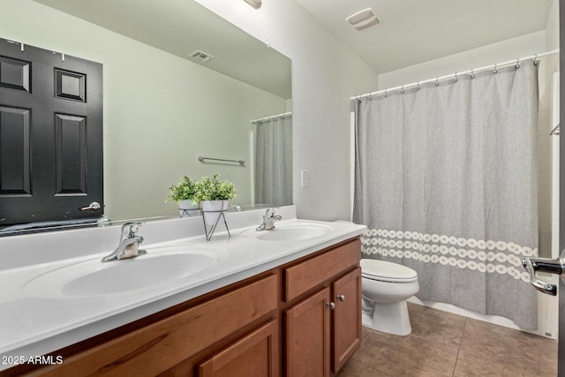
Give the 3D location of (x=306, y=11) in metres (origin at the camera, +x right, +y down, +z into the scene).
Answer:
(0.18, -1.35, 1.99)

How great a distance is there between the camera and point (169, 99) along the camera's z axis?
1197mm

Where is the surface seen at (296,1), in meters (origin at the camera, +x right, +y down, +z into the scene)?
(0.10, -1.36, 1.90)

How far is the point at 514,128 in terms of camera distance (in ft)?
6.13

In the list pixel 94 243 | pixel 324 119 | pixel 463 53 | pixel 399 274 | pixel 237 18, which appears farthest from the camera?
pixel 463 53

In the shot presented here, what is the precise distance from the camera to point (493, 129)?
196 cm

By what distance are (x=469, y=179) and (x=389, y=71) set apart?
1623 millimetres

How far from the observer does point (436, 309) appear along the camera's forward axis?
219 centimetres

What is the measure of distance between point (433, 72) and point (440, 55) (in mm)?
171

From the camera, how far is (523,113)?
1.83m

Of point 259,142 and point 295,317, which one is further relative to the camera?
point 259,142

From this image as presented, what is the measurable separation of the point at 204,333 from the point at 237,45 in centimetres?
145

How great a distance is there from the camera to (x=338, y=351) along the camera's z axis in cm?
130

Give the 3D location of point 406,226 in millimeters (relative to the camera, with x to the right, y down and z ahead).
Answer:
(1087, 333, 2299)

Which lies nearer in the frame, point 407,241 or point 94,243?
point 94,243

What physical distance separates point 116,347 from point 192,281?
193 mm

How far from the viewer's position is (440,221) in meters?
2.15

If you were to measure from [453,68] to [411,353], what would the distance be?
2.64 meters

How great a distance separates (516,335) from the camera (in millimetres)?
1816

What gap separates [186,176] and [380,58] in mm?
2445

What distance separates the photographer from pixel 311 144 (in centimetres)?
204

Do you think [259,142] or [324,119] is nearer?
[259,142]

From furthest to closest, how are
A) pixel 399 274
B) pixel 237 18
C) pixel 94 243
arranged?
pixel 399 274, pixel 237 18, pixel 94 243
